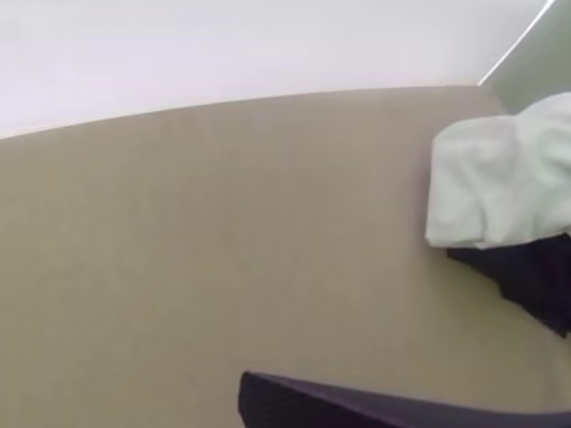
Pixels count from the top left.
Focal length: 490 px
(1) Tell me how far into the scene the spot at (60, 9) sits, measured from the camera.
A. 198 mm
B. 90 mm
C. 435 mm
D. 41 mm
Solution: C
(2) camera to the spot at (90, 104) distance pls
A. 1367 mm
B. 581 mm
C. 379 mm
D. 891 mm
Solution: B
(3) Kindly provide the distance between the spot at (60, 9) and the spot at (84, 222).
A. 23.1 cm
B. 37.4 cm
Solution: A
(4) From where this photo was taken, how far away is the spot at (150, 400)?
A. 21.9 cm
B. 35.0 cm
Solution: B
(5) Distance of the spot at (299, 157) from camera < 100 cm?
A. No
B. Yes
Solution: B
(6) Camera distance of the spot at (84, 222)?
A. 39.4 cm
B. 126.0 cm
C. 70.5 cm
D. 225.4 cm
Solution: A
